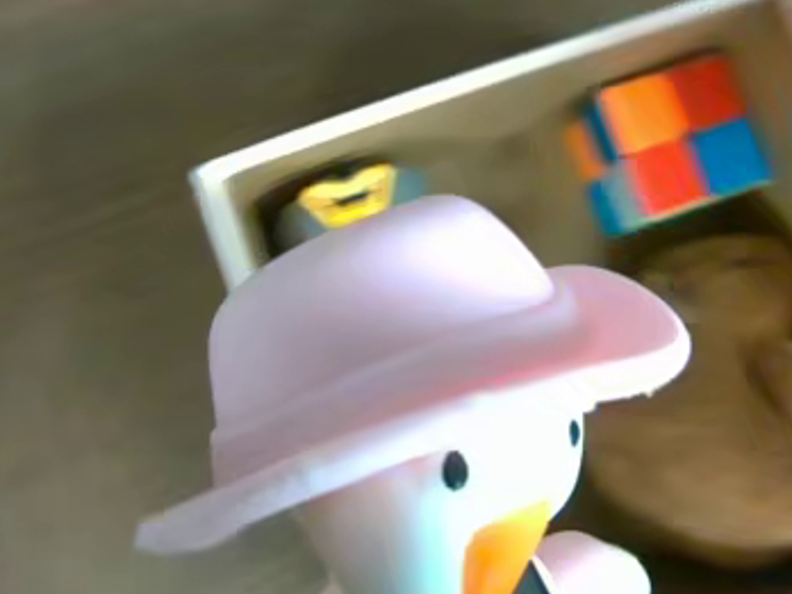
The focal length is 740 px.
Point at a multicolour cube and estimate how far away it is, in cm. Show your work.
Pixel: (661, 137)
Edge pixels: (580, 173), (745, 113)
Span in pixels = sqrt((745 - 580)**2 + (173 - 113)**2) = 176 px
Physical span ~ 6.5 cm
Depth = focal length * physical span / span in pixels = 740 * 6.5 / 176 = 27.3 cm
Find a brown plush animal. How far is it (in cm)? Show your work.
Pixel: (715, 467)
Edge pixels: (658, 256), (765, 563)
Span in pixels = sqrt((765 - 658)**2 + (563 - 256)**2) = 325 px
Physical span ~ 10.6 cm
Depth = focal length * physical span / span in pixels = 740 * 10.6 / 325 = 24.1 cm
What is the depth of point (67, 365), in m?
0.292
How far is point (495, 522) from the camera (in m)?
0.074
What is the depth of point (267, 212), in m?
0.236
